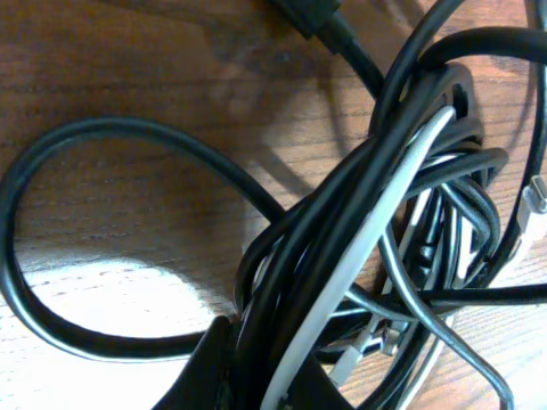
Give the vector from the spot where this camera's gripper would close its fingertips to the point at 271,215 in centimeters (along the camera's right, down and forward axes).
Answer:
(0.6, -3.1, 0.1)

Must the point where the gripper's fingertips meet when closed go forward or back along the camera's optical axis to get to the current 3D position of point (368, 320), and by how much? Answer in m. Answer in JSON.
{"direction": "forward", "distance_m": 0.038}

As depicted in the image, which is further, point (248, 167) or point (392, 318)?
point (392, 318)

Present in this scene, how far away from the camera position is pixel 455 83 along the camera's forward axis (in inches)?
3.28

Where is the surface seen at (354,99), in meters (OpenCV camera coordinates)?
(0.022, -0.029, 0.103)

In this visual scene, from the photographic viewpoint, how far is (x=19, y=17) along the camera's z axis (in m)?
0.063

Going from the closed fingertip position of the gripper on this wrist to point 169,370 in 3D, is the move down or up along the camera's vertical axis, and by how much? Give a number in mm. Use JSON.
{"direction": "down", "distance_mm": 19}

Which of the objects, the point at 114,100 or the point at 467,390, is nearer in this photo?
the point at 114,100

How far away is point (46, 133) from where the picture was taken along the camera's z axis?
0.235 feet

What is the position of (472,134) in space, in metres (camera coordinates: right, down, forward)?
(0.051, -0.018, 0.097)

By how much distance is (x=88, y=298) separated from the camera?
0.092 m

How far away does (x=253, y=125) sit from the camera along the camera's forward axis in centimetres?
9.3

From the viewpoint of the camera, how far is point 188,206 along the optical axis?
9.4 centimetres

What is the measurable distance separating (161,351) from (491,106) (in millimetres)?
135

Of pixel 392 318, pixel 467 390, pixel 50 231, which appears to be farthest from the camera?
pixel 467 390

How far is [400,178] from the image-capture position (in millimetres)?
69

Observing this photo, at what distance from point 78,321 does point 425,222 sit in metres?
0.110

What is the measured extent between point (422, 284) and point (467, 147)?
5.6 cm

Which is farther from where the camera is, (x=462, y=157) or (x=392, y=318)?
(x=392, y=318)

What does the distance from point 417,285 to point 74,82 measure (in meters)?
0.121

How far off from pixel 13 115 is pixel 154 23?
33mm

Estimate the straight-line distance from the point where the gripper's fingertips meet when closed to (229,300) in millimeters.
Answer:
21

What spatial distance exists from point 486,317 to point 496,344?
0.037 metres

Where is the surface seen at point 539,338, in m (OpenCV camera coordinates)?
(0.176, 0.089, 0.253)

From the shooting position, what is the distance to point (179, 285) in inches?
4.07

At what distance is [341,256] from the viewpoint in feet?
0.226

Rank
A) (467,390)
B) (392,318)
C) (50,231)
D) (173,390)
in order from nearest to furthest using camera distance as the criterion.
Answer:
(173,390) → (50,231) → (392,318) → (467,390)
